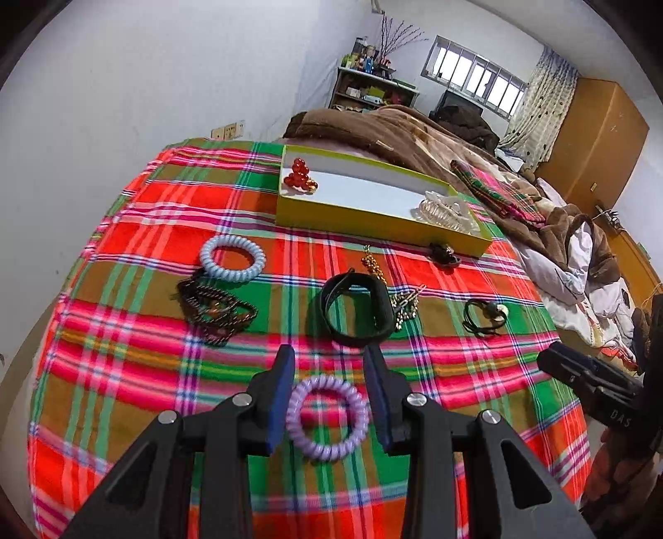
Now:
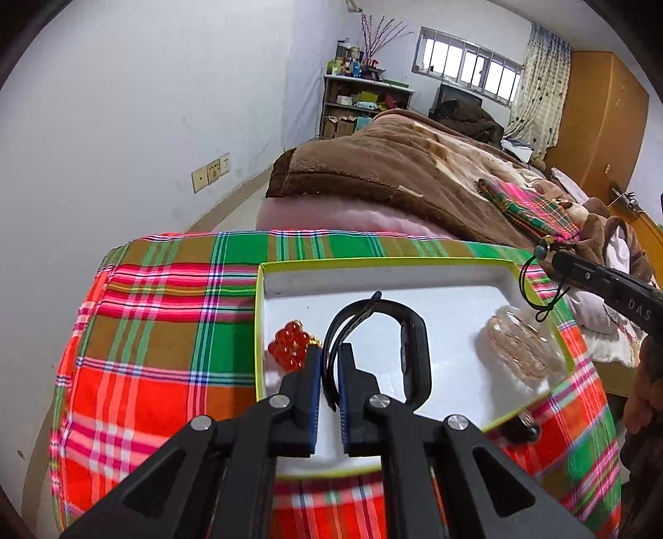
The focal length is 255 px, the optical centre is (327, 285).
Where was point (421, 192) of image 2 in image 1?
[393, 148]
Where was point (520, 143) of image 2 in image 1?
[513, 154]
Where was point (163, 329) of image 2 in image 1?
[217, 170]
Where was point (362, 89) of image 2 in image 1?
[371, 84]
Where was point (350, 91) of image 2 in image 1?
[360, 85]
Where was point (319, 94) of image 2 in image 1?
[331, 83]
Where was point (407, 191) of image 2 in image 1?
[382, 144]
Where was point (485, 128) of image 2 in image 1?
[480, 135]
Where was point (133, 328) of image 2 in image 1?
[196, 169]
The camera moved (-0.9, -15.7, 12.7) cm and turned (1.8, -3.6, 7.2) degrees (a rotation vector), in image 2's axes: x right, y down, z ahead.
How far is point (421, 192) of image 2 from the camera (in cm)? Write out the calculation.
In image 1: (393, 148)
Lens distortion: too large to triangulate
Estimated depth ≈ 36.6 cm
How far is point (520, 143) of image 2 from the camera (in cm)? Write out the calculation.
In image 1: (513, 154)
Lens distortion: too large to triangulate
Estimated depth ≈ 156.8 cm
